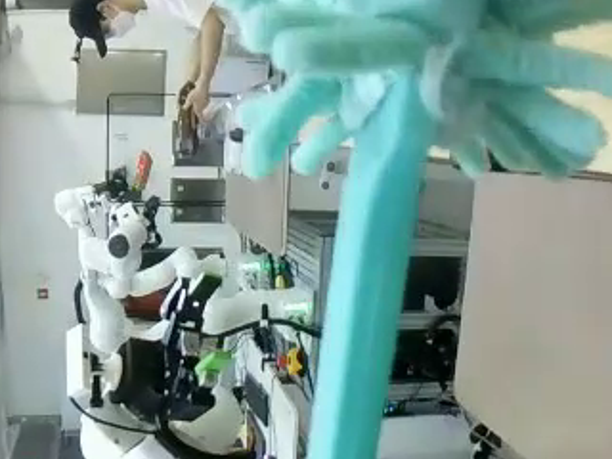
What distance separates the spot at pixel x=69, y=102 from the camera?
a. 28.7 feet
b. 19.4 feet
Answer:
b
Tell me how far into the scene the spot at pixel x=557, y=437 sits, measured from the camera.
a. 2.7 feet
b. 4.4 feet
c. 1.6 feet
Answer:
a
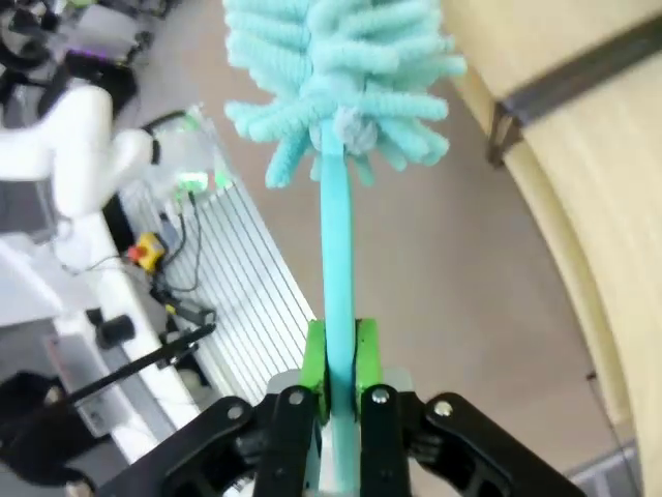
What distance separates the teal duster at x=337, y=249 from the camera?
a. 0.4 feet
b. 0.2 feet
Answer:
a
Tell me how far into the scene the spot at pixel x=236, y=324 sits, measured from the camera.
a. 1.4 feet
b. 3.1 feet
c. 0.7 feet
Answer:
b
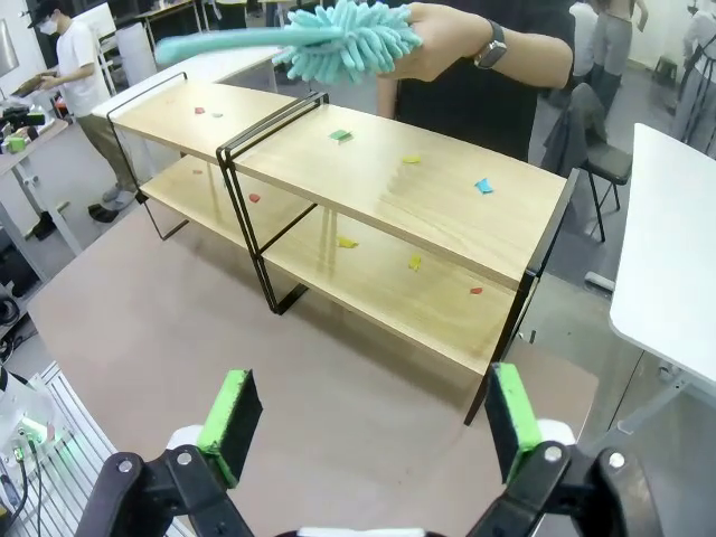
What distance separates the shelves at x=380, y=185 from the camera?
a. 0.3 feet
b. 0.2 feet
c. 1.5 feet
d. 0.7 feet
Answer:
c
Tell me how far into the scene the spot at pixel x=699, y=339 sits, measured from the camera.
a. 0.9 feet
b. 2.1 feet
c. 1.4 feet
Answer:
b
